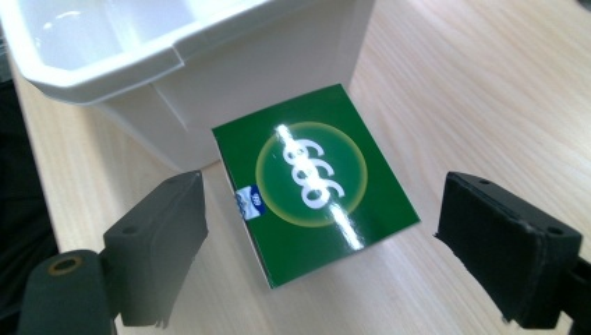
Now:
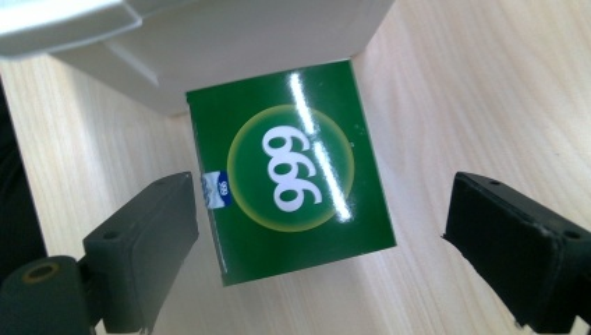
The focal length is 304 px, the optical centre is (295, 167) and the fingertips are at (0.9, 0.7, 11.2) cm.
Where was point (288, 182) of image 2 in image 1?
[312, 183]
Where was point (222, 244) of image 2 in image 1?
[262, 250]
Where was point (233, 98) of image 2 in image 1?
[253, 125]
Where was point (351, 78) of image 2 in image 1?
[347, 97]
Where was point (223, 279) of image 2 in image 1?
[269, 282]
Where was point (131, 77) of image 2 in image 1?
[166, 124]
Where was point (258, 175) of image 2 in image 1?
[285, 182]
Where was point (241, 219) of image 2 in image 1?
[276, 223]
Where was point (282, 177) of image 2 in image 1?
[306, 180]
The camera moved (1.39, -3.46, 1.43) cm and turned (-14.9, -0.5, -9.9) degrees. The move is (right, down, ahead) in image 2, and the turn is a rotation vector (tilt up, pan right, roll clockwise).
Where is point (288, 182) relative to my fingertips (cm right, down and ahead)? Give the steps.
In image 1: (312, 183)
Lens distortion: small
Corrected for the turn = (312, 183) rotated by (14.9, 0.5, 9.9) degrees = (319, 106)
Parallax in y = 106 - 182 = -76 px
Pixels from centre = 106 - 167 = -61 px
Depth = (focal length · move down - pixels from centre · move ahead) / parallax = (304 · (-3.46) - (-61) · 1.43) / (-76) = (-1051.84 - (-87.23)) / (-76) = -964.61 / (-76) = 12.7 cm
Right of the camera = (x - centre x) · depth / focal length = (288 - 295) · 12.7 / 304 = -0.3 cm
Down from the camera = (y - centre y) · depth / focal length = (182 - 167) · 12.7 / 304 = 0.6 cm
From the fingertips = (right, down, depth) - fingertips = (-0.3, 0.6, 12.7) - (0.9, 0.7, 11.2) = (-1.2, -0.1, 1.5) cm
Between the fingers? maybe
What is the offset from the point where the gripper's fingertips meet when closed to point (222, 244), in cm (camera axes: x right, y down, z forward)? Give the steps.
In image 1: (262, 250)
Lens distortion: small
Corrected for the turn = (262, 250) rotated by (14.9, 0.5, 9.9) degrees = (259, 163)
Parallax in y = 163 - 244 = -81 px
Pixels from centre = 163 - 167 = -4 px
Depth = (focal length · move down - pixels from centre · move ahead) / parallax = (304 · (-3.46) - (-4) · 1.43) / (-81) = (-1051.84 - (-5.72)) / (-81) = -1046.12 / (-81) = 12.9 cm
Right of the camera = (x - centre x) · depth / focal length = (222 - 295) · 12.9 / 304 = -3.1 cm
Down from the camera = (y - centre y) · depth / focal length = (244 - 167) · 12.9 / 304 = 3.3 cm
From the fingertips = (right, down, depth) - fingertips = (-3.1, 3.3, 12.9) - (0.9, 0.7, 11.2) = (-4.0, 2.6, 1.7) cm
Between the fingers? no
